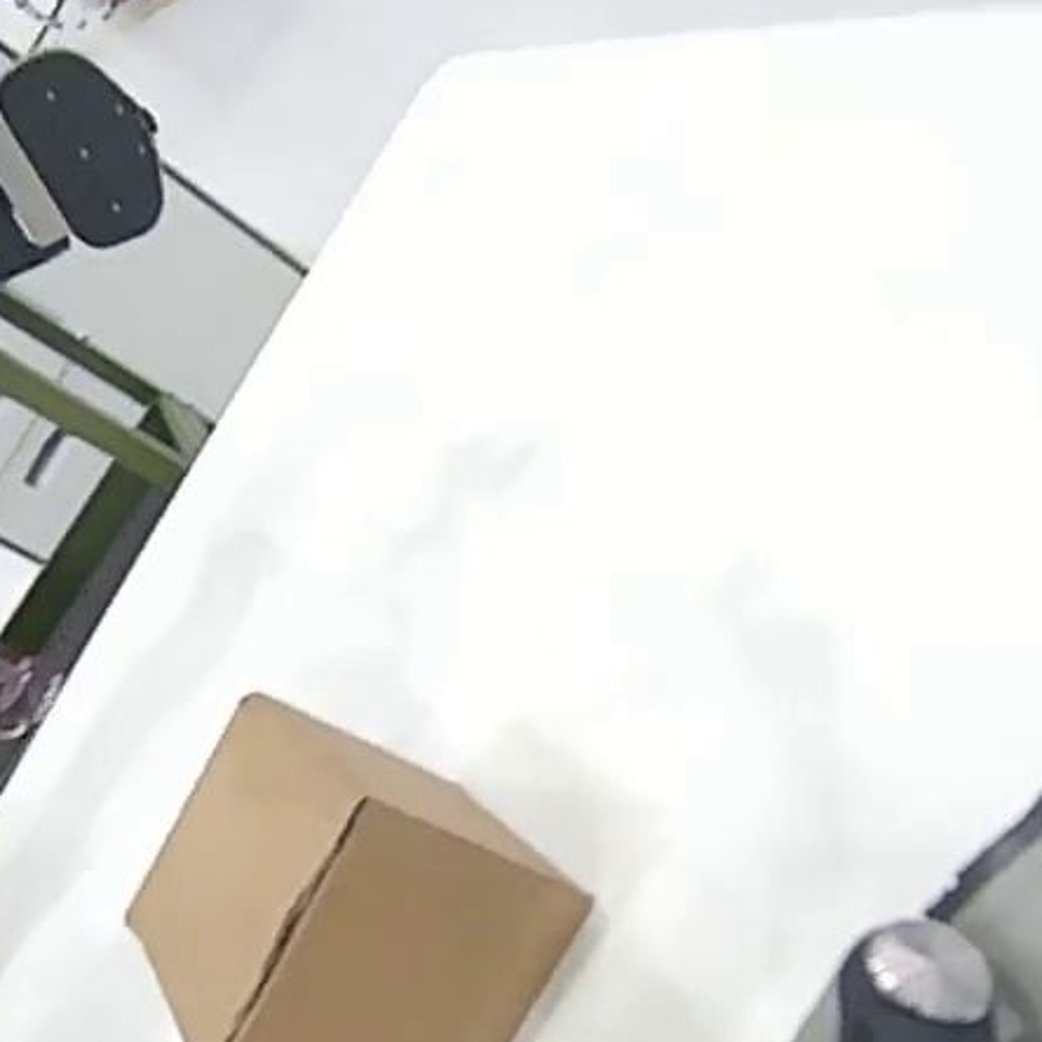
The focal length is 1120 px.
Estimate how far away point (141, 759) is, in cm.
57.8
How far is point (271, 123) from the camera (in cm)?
298.1
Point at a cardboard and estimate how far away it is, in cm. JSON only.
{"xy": [348, 937], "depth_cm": 27.3}
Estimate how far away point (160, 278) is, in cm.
161.1
